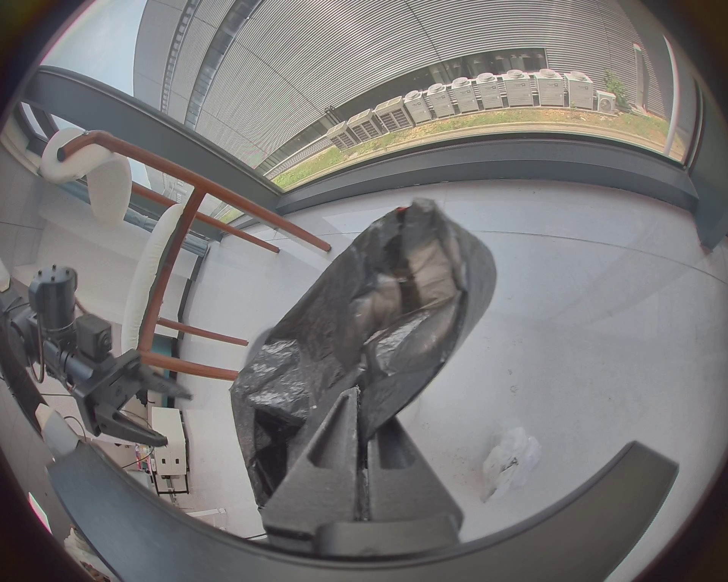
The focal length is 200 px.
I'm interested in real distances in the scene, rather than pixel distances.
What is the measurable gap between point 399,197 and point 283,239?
1.704 ft

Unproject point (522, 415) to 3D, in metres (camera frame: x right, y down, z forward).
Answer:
(0.242, 0.186, 0.213)

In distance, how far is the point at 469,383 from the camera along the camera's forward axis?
0.917ft

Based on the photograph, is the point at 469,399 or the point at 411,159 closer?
the point at 469,399

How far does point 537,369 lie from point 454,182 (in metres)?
0.41

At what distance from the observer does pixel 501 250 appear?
0.30 m

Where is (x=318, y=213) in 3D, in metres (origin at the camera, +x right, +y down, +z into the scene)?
(-0.156, -0.283, 0.671)

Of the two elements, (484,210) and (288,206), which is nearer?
(484,210)

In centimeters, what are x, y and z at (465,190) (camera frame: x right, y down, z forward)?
(22.5, -22.3, 37.1)

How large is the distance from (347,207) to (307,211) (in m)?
0.22

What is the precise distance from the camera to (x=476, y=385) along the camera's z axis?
10.73 inches

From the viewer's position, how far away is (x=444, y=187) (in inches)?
15.90

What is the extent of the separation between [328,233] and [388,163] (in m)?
0.27

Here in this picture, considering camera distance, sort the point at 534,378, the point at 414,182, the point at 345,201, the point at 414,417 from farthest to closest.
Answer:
1. the point at 345,201
2. the point at 414,182
3. the point at 414,417
4. the point at 534,378

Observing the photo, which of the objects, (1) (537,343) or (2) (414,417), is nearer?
(1) (537,343)

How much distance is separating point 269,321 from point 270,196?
0.53 meters

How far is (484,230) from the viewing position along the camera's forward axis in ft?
1.08

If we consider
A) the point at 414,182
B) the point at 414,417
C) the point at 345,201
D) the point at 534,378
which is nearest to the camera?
the point at 534,378

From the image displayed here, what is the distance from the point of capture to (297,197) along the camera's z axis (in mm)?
708

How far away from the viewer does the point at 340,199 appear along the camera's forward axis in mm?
618

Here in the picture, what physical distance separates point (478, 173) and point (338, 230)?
402mm

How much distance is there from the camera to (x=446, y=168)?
36.8cm

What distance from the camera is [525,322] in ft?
0.83
